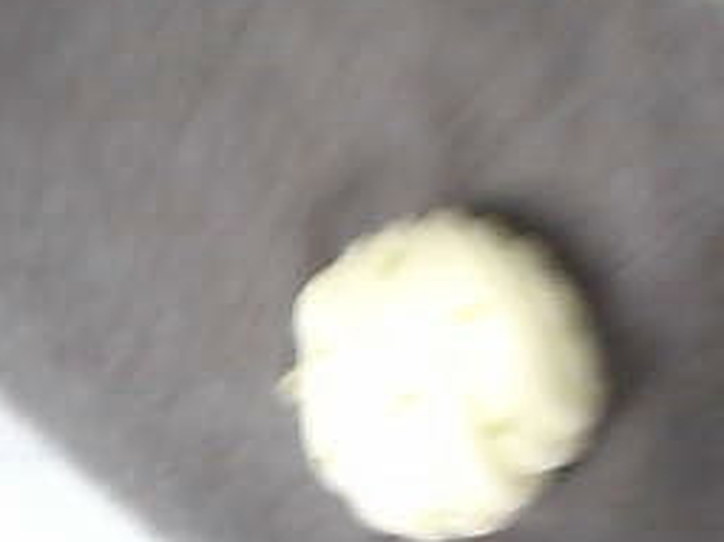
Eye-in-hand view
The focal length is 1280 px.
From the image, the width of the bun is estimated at 0.055 m.
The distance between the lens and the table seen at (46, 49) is 0.256 m.
